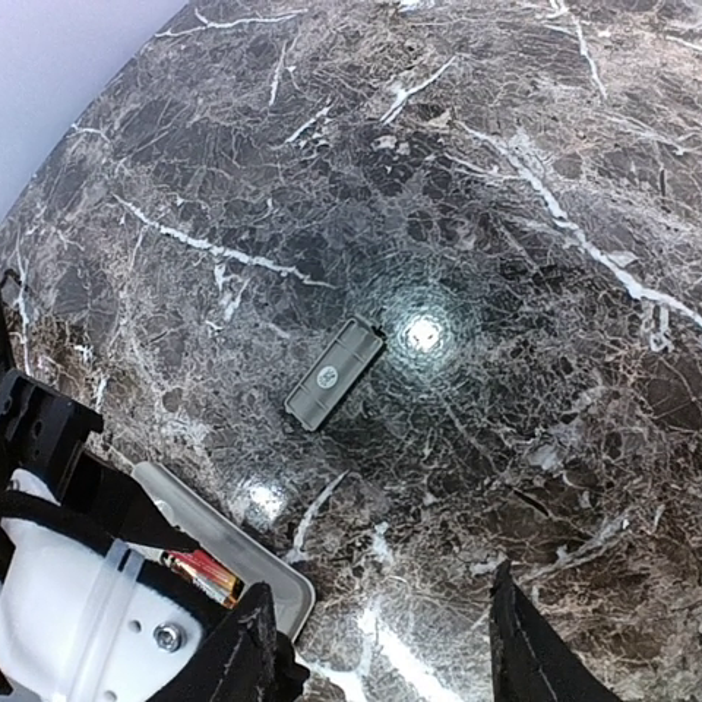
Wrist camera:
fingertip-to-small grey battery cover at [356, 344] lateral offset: 1.2 centimetres left
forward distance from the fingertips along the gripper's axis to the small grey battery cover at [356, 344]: 15.9 centimetres
